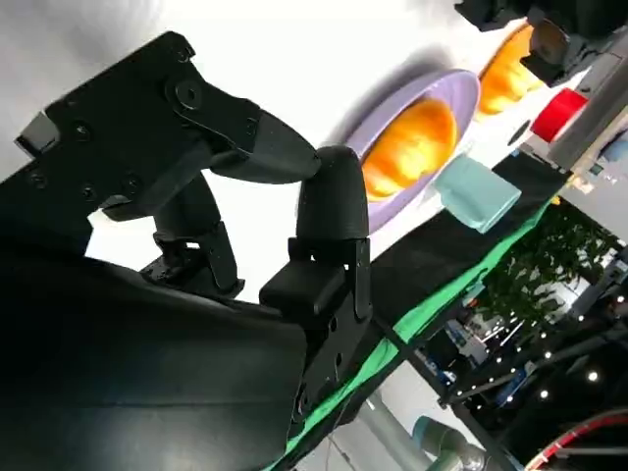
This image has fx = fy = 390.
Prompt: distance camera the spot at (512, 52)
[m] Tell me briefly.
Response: 0.371 m.

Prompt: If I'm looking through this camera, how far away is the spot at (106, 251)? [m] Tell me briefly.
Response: Depth: 0.213 m.

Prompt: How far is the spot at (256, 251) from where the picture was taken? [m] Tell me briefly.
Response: Depth: 0.337 m.

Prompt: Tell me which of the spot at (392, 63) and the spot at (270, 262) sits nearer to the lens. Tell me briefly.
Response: the spot at (392, 63)

